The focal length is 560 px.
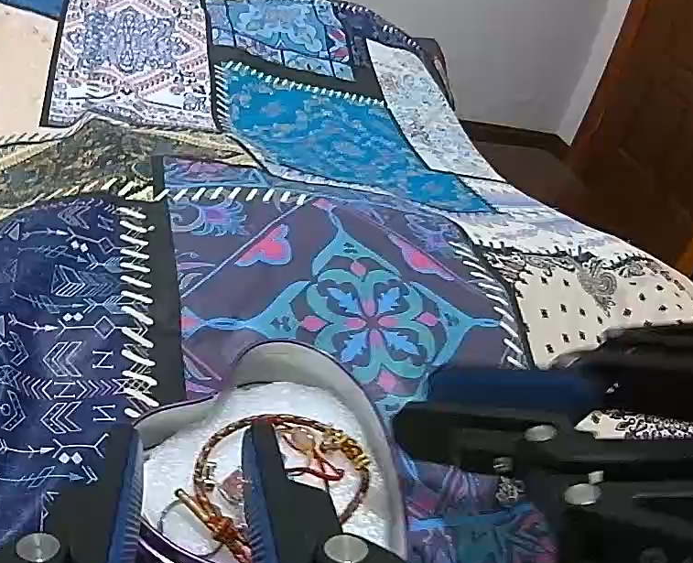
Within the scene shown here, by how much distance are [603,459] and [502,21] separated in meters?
1.927

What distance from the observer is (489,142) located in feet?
6.899

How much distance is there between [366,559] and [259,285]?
194mm

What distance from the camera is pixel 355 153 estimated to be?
56.1 centimetres

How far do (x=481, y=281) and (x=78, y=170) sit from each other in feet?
0.844

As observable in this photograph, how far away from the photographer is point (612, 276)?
400 mm

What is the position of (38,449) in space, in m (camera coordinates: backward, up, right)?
(-0.170, -0.060, -0.106)

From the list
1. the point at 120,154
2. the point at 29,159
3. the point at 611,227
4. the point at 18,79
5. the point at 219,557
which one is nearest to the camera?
the point at 219,557

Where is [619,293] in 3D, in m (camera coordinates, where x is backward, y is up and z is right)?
(-0.391, -0.007, 0.209)

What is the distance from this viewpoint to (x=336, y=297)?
0.898 feet

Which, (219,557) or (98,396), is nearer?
(219,557)

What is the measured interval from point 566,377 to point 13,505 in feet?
0.606

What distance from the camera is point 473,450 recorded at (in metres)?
0.147

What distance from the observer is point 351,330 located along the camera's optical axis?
26.7cm

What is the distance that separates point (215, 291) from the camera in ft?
0.817

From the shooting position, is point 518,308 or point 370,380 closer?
point 370,380

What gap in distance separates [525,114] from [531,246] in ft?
6.285

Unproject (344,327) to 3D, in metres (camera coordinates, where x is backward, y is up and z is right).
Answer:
(-0.266, -0.021, -0.001)

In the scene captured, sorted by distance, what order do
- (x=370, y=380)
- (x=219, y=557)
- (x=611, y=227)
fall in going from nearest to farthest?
1. (x=219, y=557)
2. (x=370, y=380)
3. (x=611, y=227)

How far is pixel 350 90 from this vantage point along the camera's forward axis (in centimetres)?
66.4

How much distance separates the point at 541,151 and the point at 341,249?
218.5 centimetres

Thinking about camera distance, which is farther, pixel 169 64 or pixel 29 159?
pixel 169 64

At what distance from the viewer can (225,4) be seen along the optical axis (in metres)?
0.647
